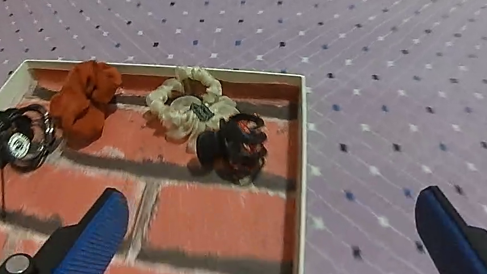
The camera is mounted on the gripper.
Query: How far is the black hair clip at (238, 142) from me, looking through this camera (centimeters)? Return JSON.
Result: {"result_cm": 27.1}
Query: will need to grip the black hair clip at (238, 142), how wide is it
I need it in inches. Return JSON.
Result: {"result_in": 2.1}
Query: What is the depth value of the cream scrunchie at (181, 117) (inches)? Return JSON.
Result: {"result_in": 12.1}
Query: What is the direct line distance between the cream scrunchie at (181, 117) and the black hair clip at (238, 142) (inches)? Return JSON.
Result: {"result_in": 2.6}
